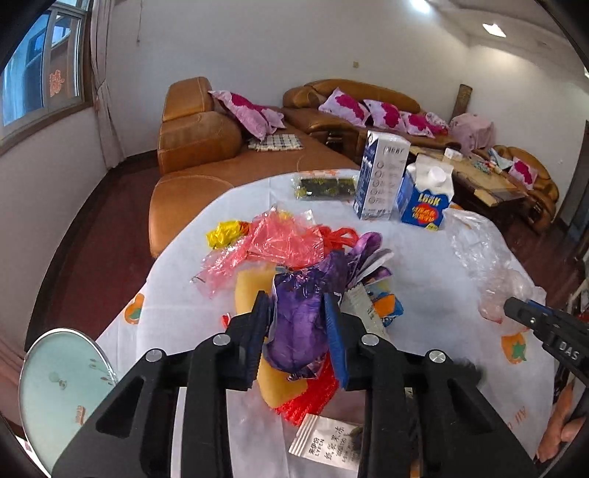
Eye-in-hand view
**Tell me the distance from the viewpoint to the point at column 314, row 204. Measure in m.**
0.354 metres or so.

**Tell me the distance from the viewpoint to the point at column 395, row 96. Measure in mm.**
The depth is 2300 millimetres.

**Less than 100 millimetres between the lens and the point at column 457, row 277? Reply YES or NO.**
NO

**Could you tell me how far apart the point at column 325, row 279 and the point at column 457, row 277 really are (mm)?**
That's roughly 245 millimetres.

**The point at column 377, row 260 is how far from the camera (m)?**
Estimated at 0.153 metres.

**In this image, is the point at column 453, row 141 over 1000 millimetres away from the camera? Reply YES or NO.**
YES

